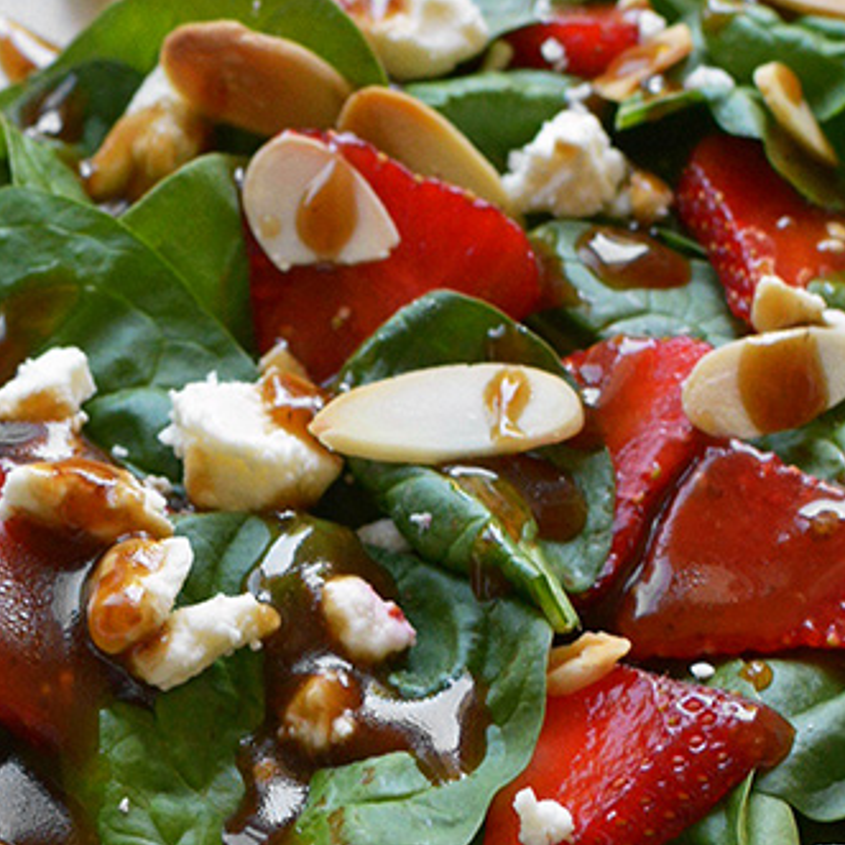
**Question:** How long is the toasted almond slice at 450,412 in reality? No need to be exact.
**Answer:** Approx. 23 millimeters

**Question:** Using depth, how far is the toasted almond slice at 450,412 from the sliced strawberry at 774,568? No need to be exact.
**Answer:** Approx. 31 millimeters

**Question:** Give me the depth of the sliced strawberry at 774,568. No need to be exact.
**Answer:** Approx. 317 millimeters

